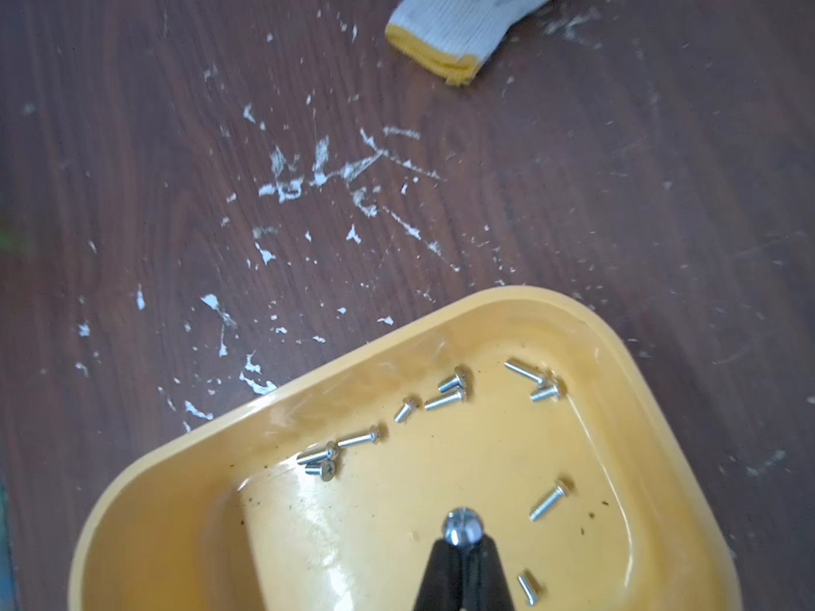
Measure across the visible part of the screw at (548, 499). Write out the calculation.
Real size ≈ 2.5 cm
Opposite edges: (530, 518), (565, 483)
Apparent size = √((565 − 530)² + (518 − 483)²) = 49 px
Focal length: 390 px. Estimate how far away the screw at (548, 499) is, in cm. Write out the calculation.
Distance from the camera = focal length × real size ÷ apparent size = 390 × 2.5 ÷ 49 = 19.9 cm
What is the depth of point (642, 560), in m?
0.197
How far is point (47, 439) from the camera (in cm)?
24.1
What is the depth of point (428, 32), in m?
0.248
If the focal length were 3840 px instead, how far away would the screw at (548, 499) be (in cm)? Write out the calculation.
Distance from the camera = focal length × real size ÷ apparent size = 3840 × 2.5 ÷ 49 = 195.9 cm
